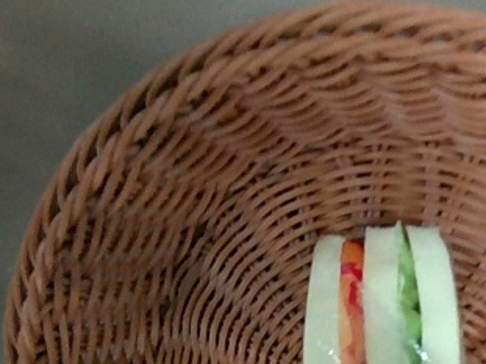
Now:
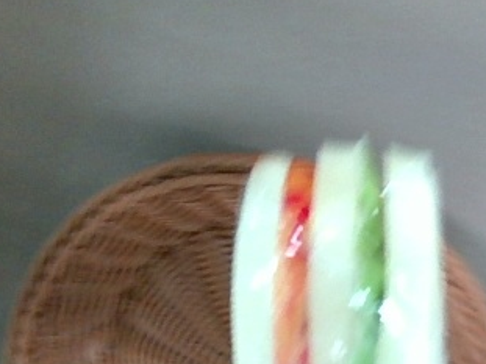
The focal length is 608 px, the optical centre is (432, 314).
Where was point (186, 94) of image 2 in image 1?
out of view
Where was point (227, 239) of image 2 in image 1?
[362, 164]
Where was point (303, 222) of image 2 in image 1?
moved
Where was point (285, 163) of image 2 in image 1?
moved
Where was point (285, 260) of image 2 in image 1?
moved
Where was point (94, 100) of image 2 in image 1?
out of view
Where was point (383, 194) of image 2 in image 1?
moved
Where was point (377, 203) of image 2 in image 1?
moved
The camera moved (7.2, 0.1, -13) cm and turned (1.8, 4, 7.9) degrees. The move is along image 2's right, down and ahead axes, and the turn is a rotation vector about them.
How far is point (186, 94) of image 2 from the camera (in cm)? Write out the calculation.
Same point in image 1: out of view, so can't triangulate
Depth ≈ 34.6 cm
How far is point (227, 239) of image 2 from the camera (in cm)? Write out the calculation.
Same point in image 1: (362, 164)
Lens distortion: small
With the camera's turn undone = (362, 164) rotated by (-1.8, -4, -7.9) degrees = (301, 196)
Parallax in x = 301 - 227 = 74 px
Pixels from centre = 301 - 432 = -131 px
Depth = (focal length · move right - pixels from centre · move ahead) / parallax = (608 · 7.2 - (-131) · (-13)) / 74 = (4377.6 - 1703) / 74 = 2674.6 / 74 = 36.1 cm
